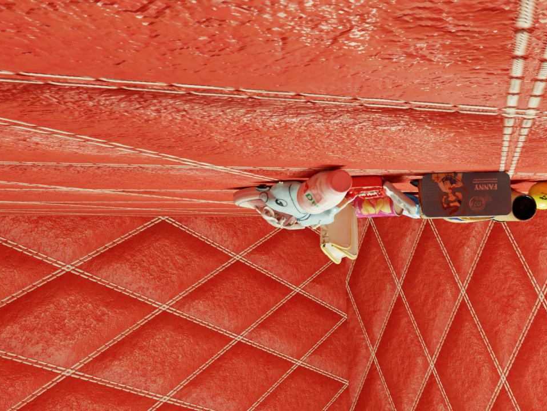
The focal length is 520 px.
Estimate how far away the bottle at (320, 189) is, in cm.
93.3
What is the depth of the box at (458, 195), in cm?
100.7
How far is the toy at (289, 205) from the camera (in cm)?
109.7
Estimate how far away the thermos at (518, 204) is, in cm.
123.3
